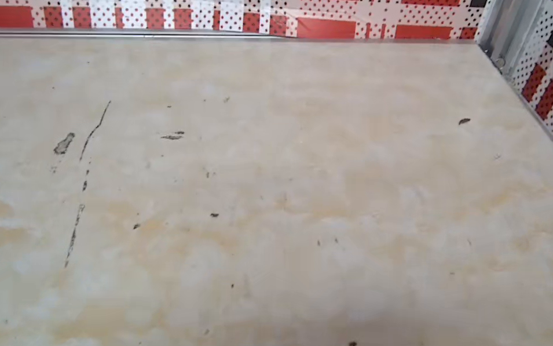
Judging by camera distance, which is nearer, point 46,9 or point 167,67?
point 167,67

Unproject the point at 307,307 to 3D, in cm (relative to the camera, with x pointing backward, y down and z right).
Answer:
(-20.6, 6.6, 1.7)

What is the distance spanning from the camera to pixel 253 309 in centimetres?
20.6

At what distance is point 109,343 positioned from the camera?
0.194 m

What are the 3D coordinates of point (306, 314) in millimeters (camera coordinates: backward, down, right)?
(-204, 69, 16)

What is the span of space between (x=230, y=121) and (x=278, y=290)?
14.3cm

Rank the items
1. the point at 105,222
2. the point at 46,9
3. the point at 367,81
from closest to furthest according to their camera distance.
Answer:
the point at 105,222, the point at 367,81, the point at 46,9

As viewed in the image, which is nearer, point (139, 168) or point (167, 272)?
point (167, 272)

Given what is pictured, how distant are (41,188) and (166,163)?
78mm

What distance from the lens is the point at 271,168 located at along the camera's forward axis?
275 millimetres

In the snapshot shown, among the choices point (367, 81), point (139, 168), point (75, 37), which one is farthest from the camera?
point (75, 37)

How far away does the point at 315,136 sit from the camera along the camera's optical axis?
0.299m

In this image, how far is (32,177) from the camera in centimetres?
26.6

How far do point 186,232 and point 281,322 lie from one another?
0.254ft

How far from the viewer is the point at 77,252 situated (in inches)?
8.96

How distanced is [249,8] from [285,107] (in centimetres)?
17.6

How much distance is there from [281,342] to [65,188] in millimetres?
169

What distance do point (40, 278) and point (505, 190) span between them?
293mm

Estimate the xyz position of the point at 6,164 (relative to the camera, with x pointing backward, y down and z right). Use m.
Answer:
(-0.274, -0.006, -0.182)

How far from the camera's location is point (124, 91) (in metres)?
0.333

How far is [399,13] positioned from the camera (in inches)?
16.95

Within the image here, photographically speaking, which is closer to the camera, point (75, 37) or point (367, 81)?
point (367, 81)

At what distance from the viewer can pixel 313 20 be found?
443 mm
